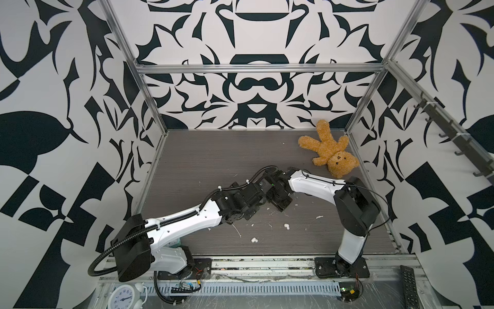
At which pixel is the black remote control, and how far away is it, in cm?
(411, 301), 68.6 cm
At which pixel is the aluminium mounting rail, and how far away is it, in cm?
(240, 267), 77.2 cm
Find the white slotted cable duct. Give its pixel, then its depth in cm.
(307, 288), 72.3 cm
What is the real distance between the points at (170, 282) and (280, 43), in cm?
108.1
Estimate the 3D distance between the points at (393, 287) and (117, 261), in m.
0.915
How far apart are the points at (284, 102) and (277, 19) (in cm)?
43.1
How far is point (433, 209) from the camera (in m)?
0.688
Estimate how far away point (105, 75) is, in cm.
77.2
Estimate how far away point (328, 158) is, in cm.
104.1
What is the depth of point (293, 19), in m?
0.808
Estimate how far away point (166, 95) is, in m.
1.089
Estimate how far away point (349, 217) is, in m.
0.498
